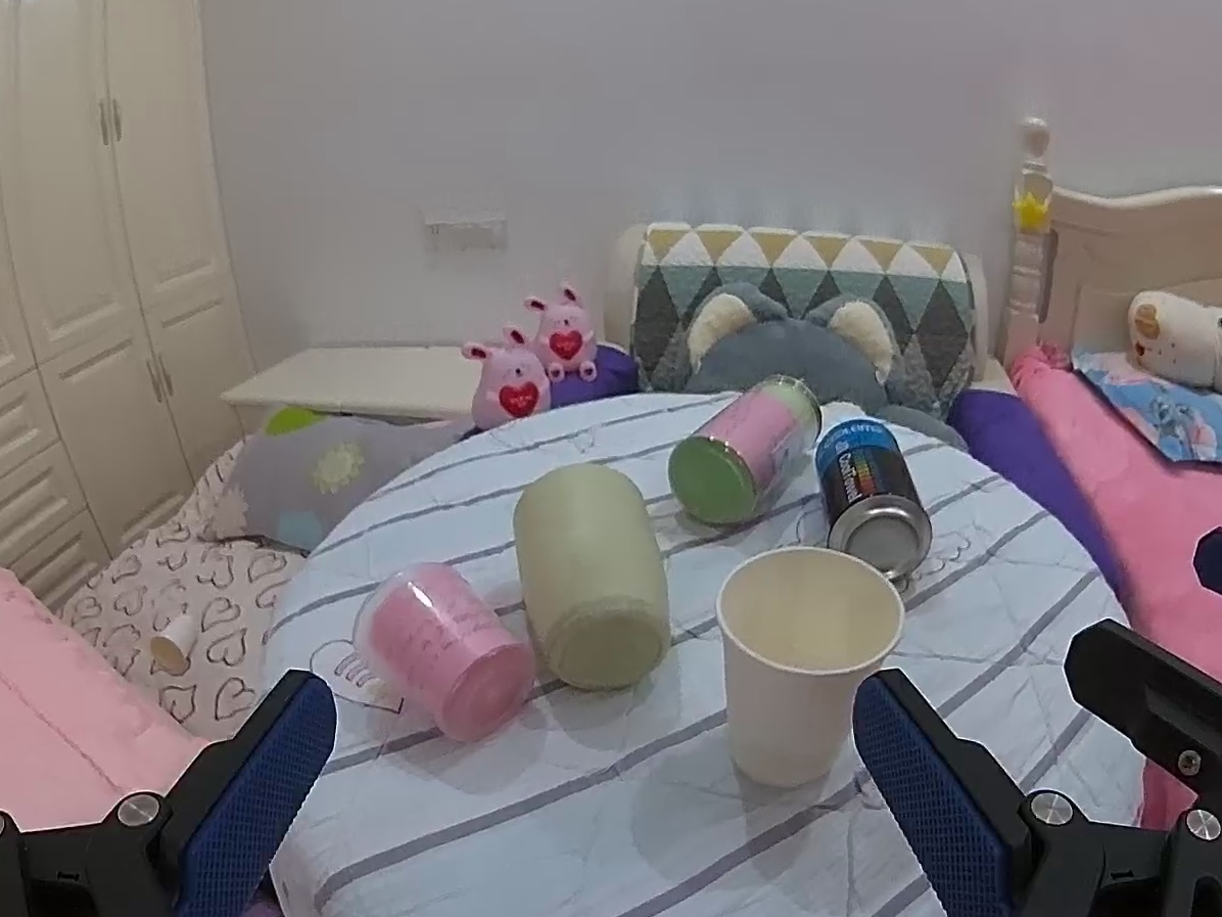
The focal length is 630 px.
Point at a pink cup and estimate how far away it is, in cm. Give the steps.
Pixel: (425, 631)
Endpoints: (380, 586), (511, 717)
Size in the image = √((511 − 380)² + (717 − 586)²) = 185 px
Actual size ≈ 8.6 cm
Distance from the camera = focal length × actual size / size in the image = 630 × 8.6 / 185 = 29.3 cm
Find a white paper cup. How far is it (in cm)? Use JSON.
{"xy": [805, 616], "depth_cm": 25.7}
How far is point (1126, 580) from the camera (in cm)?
54.3
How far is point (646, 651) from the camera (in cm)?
28.7
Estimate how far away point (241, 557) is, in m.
1.139
